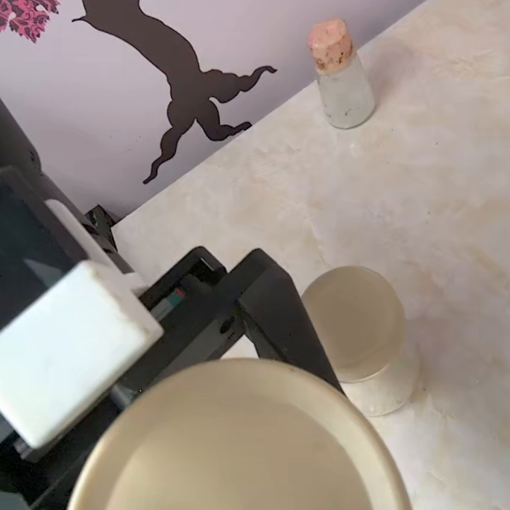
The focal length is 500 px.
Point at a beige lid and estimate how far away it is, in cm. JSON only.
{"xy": [350, 300], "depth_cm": 38.2}
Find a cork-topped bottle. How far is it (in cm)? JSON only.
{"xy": [345, 89], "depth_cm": 60.0}
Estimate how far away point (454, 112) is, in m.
0.585
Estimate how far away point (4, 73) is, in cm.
60.3
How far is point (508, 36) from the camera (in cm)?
61.3
